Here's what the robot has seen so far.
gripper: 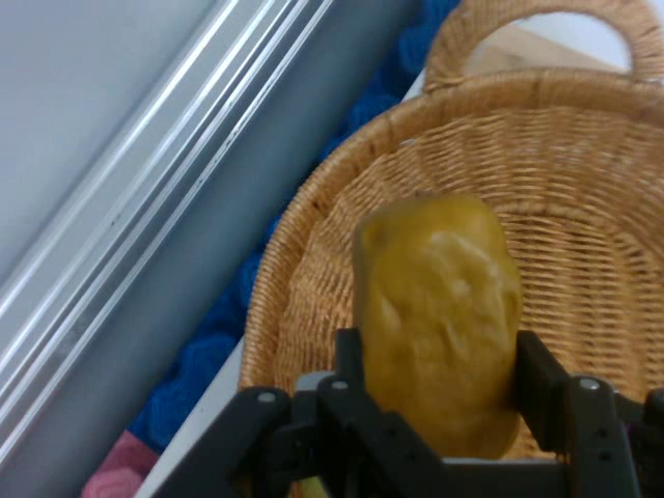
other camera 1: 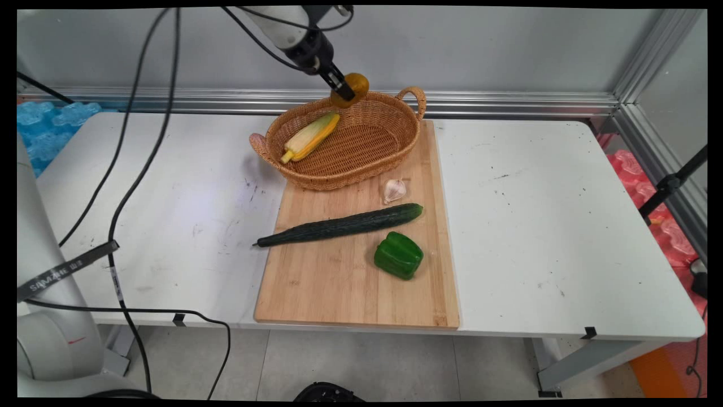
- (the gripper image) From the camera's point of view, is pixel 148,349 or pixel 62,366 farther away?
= pixel 148,349
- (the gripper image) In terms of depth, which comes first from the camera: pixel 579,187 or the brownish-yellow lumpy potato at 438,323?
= brownish-yellow lumpy potato at 438,323
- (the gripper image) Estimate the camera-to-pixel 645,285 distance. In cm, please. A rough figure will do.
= 32
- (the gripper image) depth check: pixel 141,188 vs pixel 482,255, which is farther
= pixel 141,188
